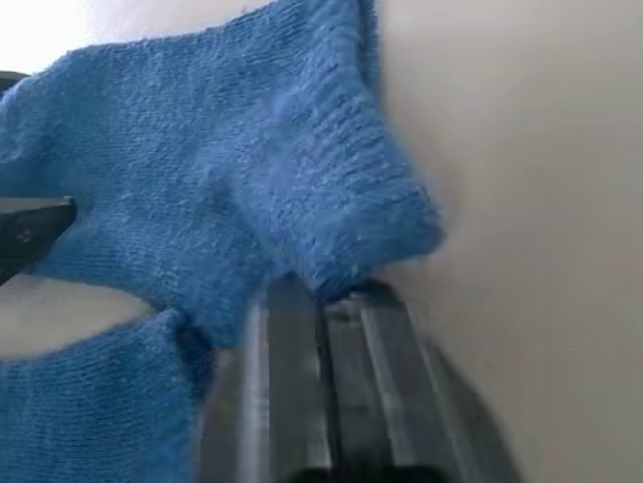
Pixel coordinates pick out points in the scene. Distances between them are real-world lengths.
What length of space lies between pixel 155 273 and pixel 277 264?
1.42 inches

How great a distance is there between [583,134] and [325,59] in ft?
0.174

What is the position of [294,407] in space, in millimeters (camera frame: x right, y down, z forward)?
(-3, 18, 62)

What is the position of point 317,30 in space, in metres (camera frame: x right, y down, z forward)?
(-0.001, -0.047, 0.125)

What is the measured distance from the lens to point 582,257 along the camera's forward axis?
107 millimetres

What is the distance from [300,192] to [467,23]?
0.069m

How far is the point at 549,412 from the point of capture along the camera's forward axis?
0.324 feet

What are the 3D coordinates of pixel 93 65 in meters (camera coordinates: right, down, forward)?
(-0.065, -0.051, 0.155)

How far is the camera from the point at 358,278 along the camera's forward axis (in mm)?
85

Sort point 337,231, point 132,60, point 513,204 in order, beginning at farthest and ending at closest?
point 132,60 > point 513,204 > point 337,231

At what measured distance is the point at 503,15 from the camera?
0.440 ft

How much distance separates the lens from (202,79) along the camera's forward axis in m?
0.141

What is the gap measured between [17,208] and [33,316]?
3.5cm

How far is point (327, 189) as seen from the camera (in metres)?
0.094

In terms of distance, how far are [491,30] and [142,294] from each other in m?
0.101

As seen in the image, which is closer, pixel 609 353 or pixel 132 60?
pixel 609 353

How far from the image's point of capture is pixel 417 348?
0.233 ft

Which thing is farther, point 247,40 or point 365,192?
point 247,40

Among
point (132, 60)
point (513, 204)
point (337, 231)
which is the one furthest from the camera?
point (132, 60)

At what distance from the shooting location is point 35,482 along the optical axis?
115 millimetres

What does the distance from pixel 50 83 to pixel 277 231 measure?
10.1cm

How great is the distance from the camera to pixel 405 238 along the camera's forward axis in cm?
8.8
